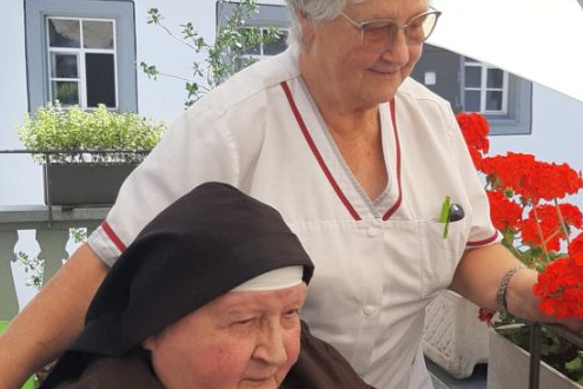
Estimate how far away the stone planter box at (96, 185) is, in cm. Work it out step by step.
Edge pixels: (44, 167), (137, 166)
Actual size ≈ 39.0 cm
Size in the image = sqrt((137 - 44)^2 + (167 - 166)^2) = 93 px
Focal length ≈ 900 px
Distance from the camera = focal length * actual size / size in the image = 900 * 39.0 / 93 = 377.4 cm
